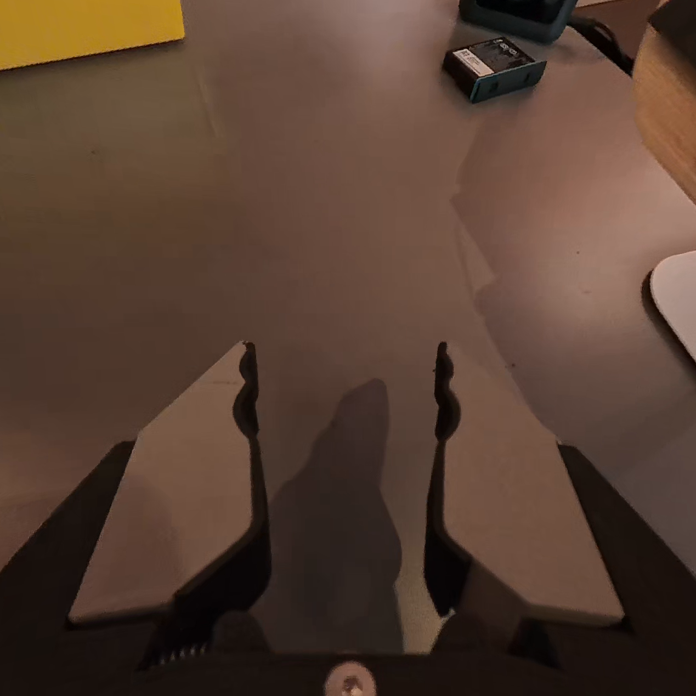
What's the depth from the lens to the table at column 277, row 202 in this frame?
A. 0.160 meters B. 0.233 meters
B
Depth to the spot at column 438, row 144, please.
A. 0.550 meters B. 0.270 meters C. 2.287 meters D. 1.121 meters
B
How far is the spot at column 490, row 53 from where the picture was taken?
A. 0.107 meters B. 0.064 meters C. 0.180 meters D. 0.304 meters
D
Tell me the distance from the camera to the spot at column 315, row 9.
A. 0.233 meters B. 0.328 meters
B
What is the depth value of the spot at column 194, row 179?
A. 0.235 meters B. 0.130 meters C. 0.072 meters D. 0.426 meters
A
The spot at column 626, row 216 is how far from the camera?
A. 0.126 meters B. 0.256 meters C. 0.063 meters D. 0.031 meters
B
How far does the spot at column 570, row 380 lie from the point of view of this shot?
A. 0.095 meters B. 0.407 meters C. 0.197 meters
C
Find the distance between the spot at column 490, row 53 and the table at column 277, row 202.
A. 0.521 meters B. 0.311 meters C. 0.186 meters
C
